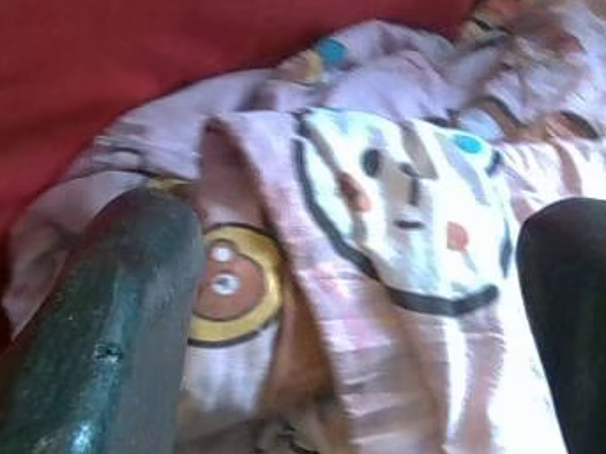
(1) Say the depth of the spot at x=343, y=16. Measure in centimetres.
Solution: Around 65.2 cm.
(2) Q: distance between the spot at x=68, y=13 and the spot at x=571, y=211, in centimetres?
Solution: Best guess: 36.8 cm.
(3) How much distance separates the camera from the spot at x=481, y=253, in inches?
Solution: The depth is 17.9 in.
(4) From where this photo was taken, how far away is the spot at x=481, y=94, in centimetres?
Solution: Estimated at 69.3 cm.
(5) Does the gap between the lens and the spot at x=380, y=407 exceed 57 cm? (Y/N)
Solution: N.
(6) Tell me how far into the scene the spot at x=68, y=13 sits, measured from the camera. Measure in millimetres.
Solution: Maybe 400 mm.
